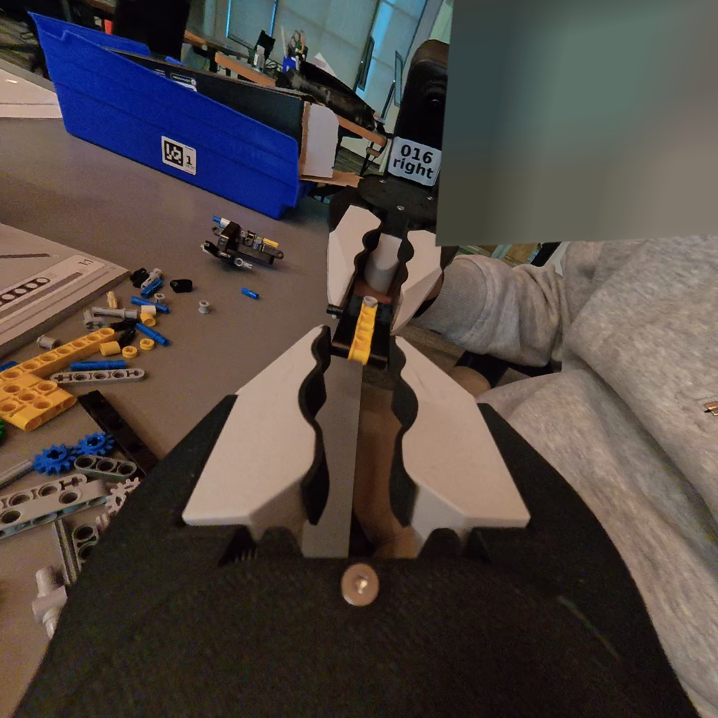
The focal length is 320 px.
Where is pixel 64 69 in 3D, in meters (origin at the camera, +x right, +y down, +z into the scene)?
(-0.322, -0.317, 0.366)

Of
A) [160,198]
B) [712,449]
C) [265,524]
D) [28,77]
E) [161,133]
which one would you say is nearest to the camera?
[265,524]

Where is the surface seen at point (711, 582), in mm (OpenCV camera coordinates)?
(146, 93, 128)

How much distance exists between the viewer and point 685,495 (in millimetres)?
151

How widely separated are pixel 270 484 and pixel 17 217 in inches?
13.34

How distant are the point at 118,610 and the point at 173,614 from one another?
1.1cm

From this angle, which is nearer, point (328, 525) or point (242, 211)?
point (328, 525)

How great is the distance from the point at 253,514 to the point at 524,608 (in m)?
0.05

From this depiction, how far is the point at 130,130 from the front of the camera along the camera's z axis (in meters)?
0.40

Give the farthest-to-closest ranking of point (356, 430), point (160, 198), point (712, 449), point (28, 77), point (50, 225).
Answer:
point (28, 77)
point (160, 198)
point (50, 225)
point (356, 430)
point (712, 449)

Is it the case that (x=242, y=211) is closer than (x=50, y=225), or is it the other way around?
(x=50, y=225)

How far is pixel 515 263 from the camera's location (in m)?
3.60

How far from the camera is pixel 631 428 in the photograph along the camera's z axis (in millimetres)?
185

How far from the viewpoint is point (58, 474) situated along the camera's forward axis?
5.54 inches

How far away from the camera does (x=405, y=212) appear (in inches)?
9.15

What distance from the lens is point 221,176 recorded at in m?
0.43

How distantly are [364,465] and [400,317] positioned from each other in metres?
0.10

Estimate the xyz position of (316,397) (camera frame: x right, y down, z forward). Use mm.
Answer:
(-14, 13, 104)

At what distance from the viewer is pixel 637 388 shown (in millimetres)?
177

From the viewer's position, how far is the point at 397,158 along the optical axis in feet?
0.82

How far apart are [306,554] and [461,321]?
278mm

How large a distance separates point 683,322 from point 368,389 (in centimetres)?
20.6

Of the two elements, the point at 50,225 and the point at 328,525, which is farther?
the point at 50,225
